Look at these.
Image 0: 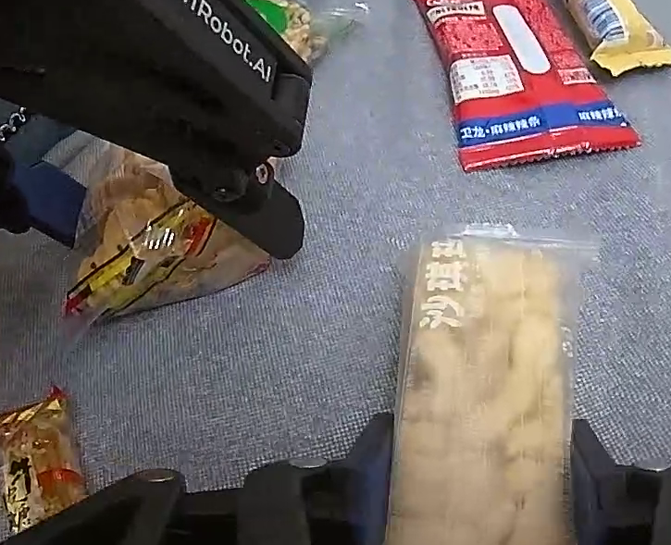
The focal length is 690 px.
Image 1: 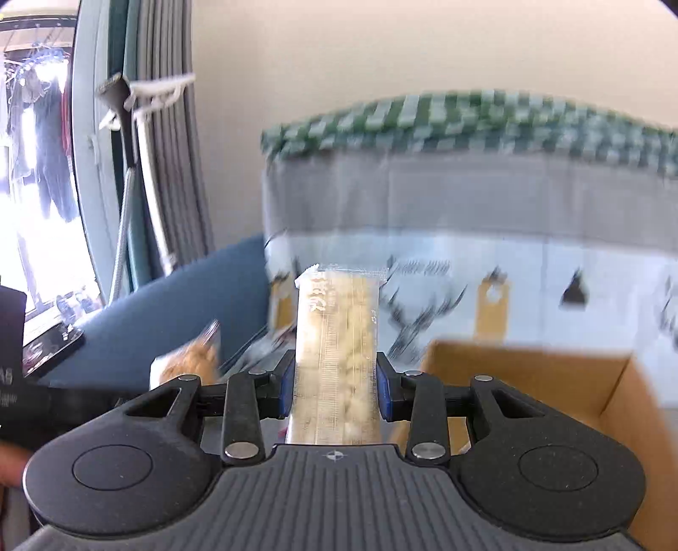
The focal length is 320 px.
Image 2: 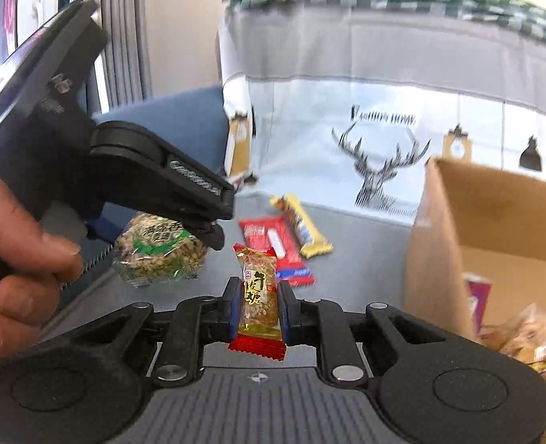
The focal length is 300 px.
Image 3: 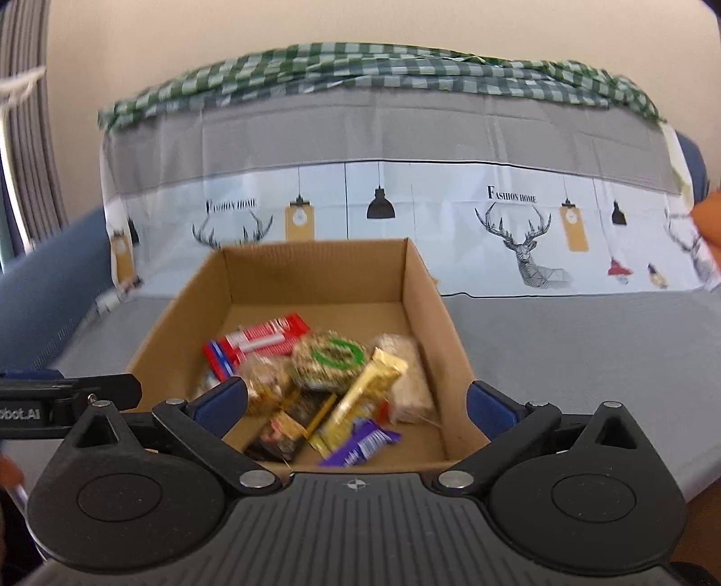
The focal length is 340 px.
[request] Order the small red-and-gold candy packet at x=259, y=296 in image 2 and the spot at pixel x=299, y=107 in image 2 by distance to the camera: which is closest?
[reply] Of the small red-and-gold candy packet at x=259, y=296 in image 2 and the spot at pixel x=299, y=107 in image 2, nearest the camera position is the small red-and-gold candy packet at x=259, y=296 in image 2.
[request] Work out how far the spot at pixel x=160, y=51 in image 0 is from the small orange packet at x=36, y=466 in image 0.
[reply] From the spot at pixel x=160, y=51 in image 0 to the small orange packet at x=36, y=466 in image 0 it is 120 millimetres.
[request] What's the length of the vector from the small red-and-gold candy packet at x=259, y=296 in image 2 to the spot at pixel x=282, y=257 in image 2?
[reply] The actual distance between the small red-and-gold candy packet at x=259, y=296 in image 2 and the spot at pixel x=282, y=257 in image 2 is close to 215 millimetres.
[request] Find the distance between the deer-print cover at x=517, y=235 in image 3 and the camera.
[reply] The range from the camera to the deer-print cover at x=517, y=235 in image 3 is 648 millimetres.
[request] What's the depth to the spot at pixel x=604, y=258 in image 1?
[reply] The picture puts the spot at pixel x=604, y=258 in image 1 at a depth of 437 millimetres.
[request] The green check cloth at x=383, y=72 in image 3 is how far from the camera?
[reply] The camera depth at the green check cloth at x=383, y=72 in image 3 is 599 millimetres.
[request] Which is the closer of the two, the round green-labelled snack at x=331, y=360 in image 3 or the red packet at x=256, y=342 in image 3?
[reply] When the round green-labelled snack at x=331, y=360 in image 3 and the red packet at x=256, y=342 in image 3 are compared by distance to the camera, the closer is the round green-labelled snack.
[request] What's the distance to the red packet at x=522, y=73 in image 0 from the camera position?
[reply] The red packet at x=522, y=73 in image 0 appears at a camera distance of 254 millimetres.
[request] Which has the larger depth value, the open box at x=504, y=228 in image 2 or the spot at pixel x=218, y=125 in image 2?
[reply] Given the open box at x=504, y=228 in image 2 and the spot at pixel x=218, y=125 in image 2, the farther one from the lens is the spot at pixel x=218, y=125 in image 2.
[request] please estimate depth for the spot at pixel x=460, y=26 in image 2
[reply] The camera's distance to the spot at pixel x=460, y=26 in image 2 comes out to 412 millimetres.
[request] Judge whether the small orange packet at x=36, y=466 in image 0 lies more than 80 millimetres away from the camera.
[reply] yes
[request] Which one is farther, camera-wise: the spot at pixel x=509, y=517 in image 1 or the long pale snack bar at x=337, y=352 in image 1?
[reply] For the spot at pixel x=509, y=517 in image 1 versus the long pale snack bar at x=337, y=352 in image 1, the deeper object is the long pale snack bar at x=337, y=352 in image 1.
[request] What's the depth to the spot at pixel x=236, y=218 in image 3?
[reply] Seen from the camera, the spot at pixel x=236, y=218 in image 3 lies at a depth of 676 millimetres.
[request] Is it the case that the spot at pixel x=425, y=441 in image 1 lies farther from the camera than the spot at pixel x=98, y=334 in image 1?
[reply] no
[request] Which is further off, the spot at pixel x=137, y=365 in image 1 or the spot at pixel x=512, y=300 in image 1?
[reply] For the spot at pixel x=137, y=365 in image 1 versus the spot at pixel x=512, y=300 in image 1, the deeper object is the spot at pixel x=512, y=300 in image 1.
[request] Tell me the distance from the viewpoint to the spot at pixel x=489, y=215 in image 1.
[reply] Relative to the camera, the spot at pixel x=489, y=215 in image 1 sits at a depth of 538 millimetres.
